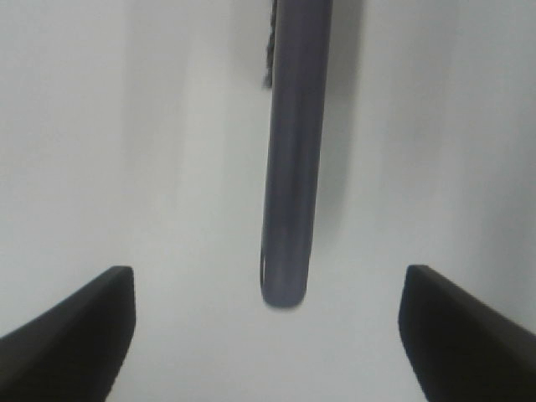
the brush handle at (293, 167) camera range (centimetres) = 21
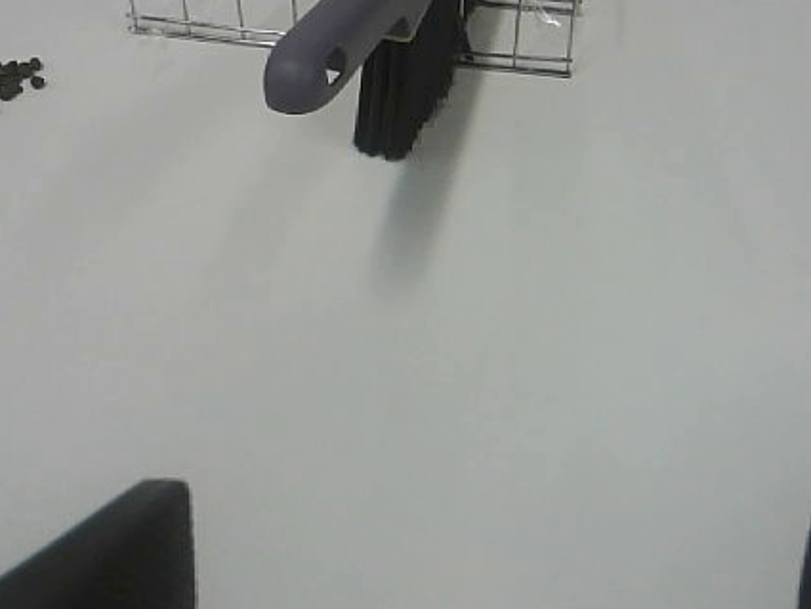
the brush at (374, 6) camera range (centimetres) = 45
